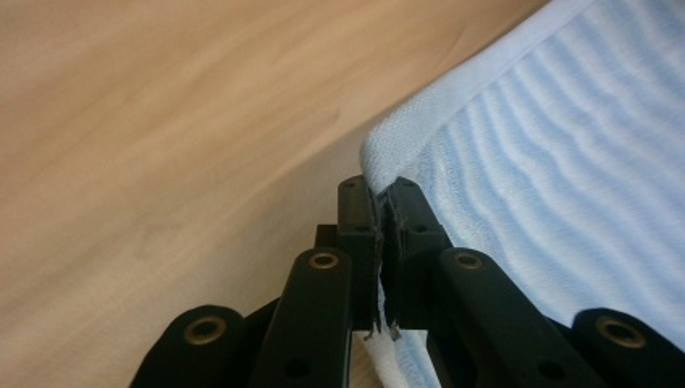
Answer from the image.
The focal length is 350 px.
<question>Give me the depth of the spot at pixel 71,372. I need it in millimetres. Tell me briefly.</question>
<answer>Roughly 132 mm from the viewpoint.</answer>
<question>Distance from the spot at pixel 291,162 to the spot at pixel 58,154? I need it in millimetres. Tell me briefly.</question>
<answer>Around 109 mm, point to point.</answer>
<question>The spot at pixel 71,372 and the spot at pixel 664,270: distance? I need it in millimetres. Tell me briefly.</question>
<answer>Straight line: 263 mm.</answer>
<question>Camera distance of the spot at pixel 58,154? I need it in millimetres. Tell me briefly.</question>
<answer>Roughly 164 mm.</answer>
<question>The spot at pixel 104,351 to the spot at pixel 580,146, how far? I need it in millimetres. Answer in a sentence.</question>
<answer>They're about 246 mm apart.</answer>
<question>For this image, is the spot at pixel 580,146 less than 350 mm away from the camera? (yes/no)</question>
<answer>yes</answer>
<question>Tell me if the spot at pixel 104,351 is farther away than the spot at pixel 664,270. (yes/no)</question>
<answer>no</answer>
